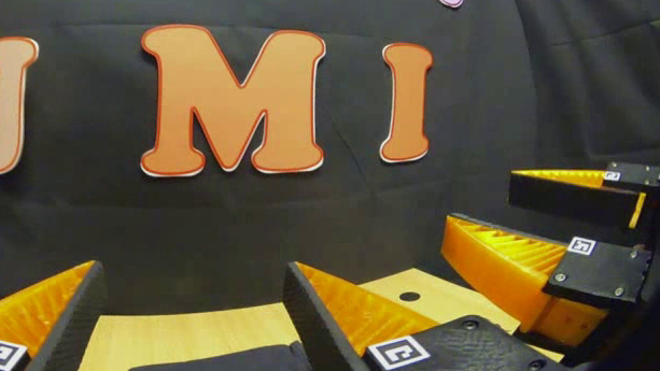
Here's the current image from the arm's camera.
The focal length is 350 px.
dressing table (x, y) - Not in frame
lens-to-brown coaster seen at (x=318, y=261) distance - Not visible
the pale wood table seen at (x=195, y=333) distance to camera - 67.6 cm
